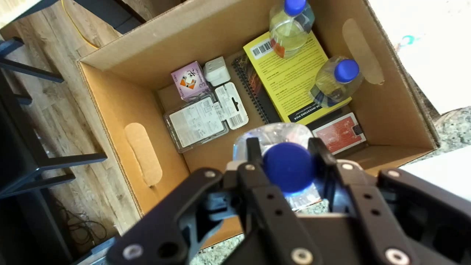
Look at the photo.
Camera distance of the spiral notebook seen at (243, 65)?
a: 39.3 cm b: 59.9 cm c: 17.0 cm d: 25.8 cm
b: 59.9 cm
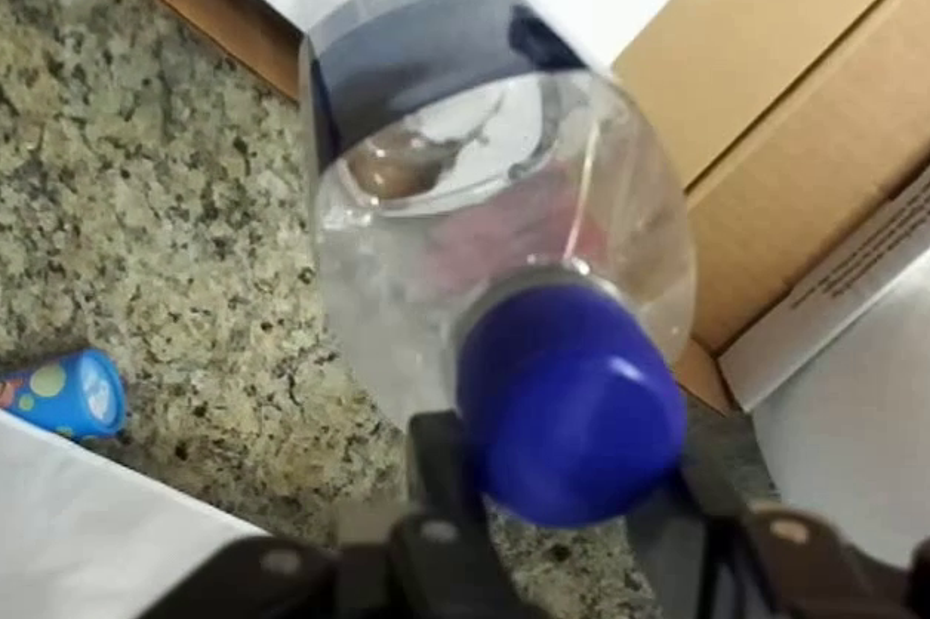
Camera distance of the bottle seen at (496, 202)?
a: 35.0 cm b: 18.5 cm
b: 18.5 cm
